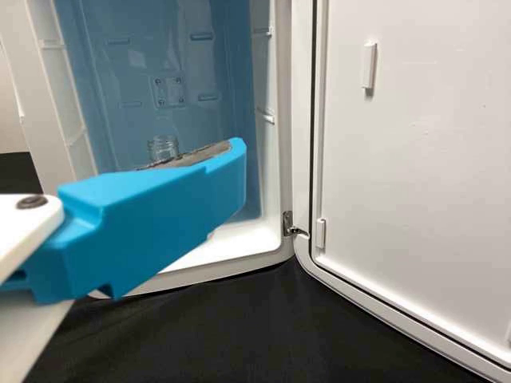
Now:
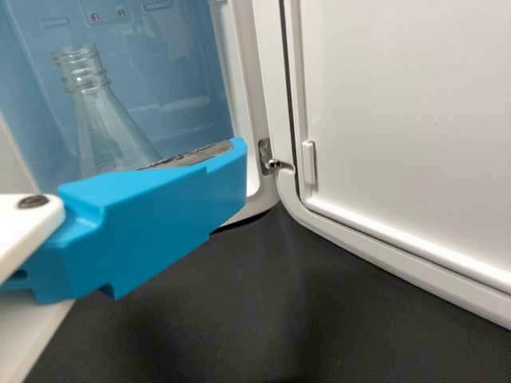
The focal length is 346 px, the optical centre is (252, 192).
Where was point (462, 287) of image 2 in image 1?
[419, 330]
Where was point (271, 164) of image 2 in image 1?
[291, 230]
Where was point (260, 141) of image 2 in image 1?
[285, 212]
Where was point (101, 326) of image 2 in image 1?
[166, 341]
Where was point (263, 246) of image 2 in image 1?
[282, 290]
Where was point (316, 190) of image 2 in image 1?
[324, 252]
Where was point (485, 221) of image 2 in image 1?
[432, 288]
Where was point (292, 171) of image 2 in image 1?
[307, 236]
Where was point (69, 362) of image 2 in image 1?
[146, 364]
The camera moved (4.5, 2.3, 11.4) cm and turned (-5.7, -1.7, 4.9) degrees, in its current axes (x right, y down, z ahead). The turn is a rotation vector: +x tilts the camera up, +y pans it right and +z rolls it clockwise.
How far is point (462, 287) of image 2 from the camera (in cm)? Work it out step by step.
In image 1: (419, 330)
Lens distortion: small
Corrected for the turn = (419, 330) rotated by (5.7, 1.7, -4.9) degrees = (436, 279)
Disparity in x = 436 - 462 = -26 px
Pixels from centre = 436 - 252 = 184 px
Depth = (focal length · move right - pixels from centre · move ahead) / disparity = (346 · 4.5 - 184 · 11.4) / (-26) = (1557 - 2097.6) / (-26) = -540.6 / (-26) = 20.8 cm
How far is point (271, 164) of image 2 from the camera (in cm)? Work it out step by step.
In image 1: (291, 230)
Lens distortion: small
Corrected for the turn = (291, 230) rotated by (5.7, 1.7, -4.9) degrees = (303, 192)
Disparity in x = 303 - 271 = 32 px
Pixels from centre = 303 - 252 = 51 px
Depth = (focal length · move right - pixels from centre · move ahead) / disparity = (346 · 4.5 - 51 · 11.4) / 32 = (1557 - 581.4) / 32 = 975.6 / 32 = 30.5 cm
